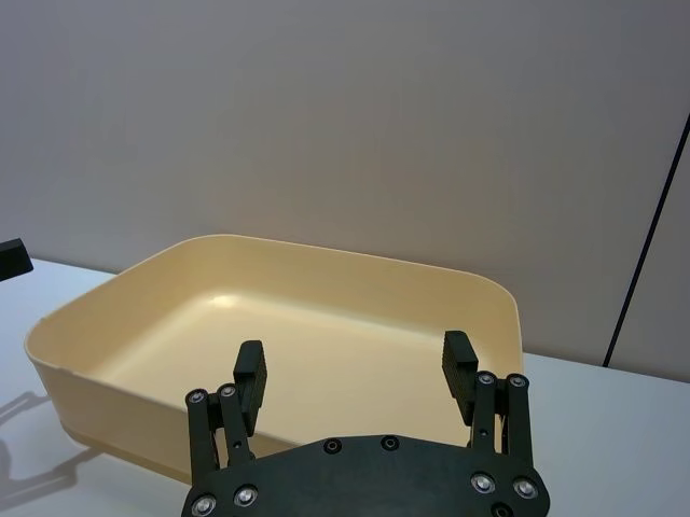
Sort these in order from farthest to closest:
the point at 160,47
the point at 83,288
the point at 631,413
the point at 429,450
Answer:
the point at 83,288, the point at 160,47, the point at 631,413, the point at 429,450

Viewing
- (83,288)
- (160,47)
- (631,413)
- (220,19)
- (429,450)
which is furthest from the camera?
(83,288)

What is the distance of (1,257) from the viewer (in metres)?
0.225

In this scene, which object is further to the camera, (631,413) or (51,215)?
(51,215)

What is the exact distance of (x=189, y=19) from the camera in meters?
0.413

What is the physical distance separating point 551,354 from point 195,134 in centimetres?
45.2

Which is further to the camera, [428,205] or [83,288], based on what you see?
[83,288]

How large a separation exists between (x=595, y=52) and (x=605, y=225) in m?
0.149

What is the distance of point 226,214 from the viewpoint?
0.492 meters

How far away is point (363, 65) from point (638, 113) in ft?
0.773

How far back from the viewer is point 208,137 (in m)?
0.459

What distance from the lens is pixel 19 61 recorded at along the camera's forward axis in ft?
1.585

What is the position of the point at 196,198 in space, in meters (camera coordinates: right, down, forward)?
(-0.176, -0.070, 0.495)

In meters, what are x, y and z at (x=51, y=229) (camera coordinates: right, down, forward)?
(-0.409, -0.040, 0.581)

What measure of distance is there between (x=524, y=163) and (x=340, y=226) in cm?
19.2

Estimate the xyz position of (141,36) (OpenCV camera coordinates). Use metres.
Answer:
(-0.211, -0.230, 0.432)

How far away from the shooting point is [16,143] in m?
0.534

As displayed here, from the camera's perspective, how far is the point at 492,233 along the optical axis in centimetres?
41.7

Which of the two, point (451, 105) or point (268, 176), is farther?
point (268, 176)

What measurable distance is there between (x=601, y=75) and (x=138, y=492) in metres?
0.471

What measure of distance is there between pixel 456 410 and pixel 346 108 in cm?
29.6

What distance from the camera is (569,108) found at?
35.7 cm

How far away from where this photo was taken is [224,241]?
1.623 feet
